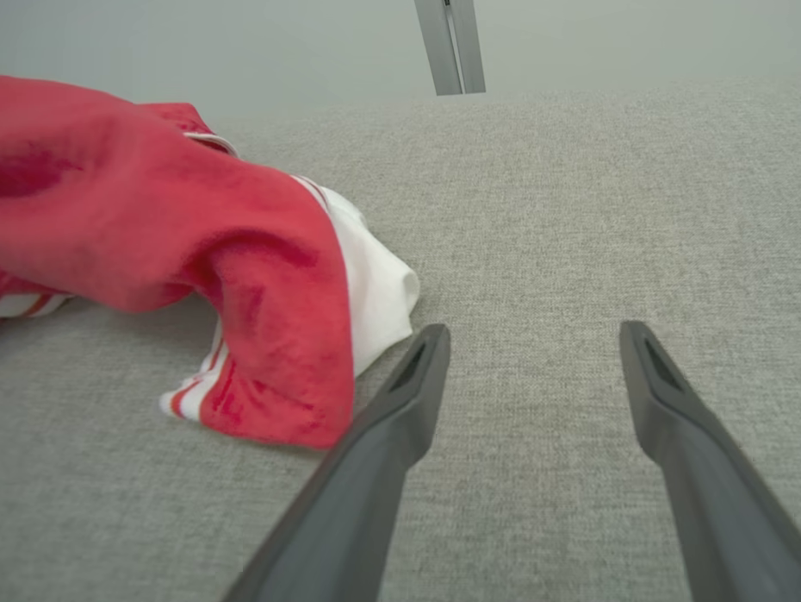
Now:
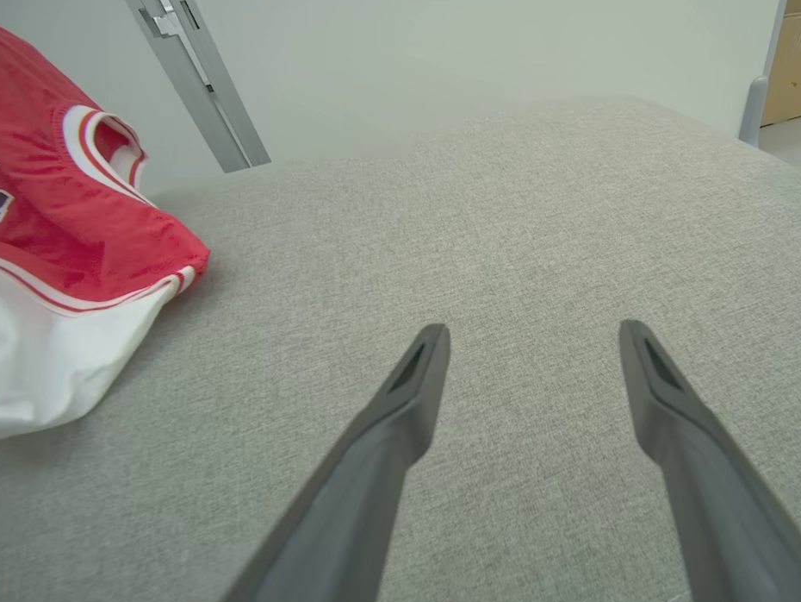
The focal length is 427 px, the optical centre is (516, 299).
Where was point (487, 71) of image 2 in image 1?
[773, 15]
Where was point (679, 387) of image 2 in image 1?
on the gripper
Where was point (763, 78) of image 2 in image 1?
out of view
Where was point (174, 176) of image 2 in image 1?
[385, 85]
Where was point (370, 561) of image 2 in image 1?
on the gripper
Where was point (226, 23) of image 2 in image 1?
out of view
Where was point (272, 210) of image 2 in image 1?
[530, 161]
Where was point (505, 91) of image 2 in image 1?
[785, 47]
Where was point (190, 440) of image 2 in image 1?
[409, 585]
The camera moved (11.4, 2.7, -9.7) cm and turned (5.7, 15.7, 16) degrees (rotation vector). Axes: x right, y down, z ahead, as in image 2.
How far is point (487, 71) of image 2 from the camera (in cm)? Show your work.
Match in image 1: (773, 15)
Lens distortion: too large to triangulate
Depth ≈ 71.8 cm
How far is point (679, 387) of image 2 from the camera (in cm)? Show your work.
Match in image 1: it moves with the camera, so can't triangulate
Depth ≈ 8.5 cm
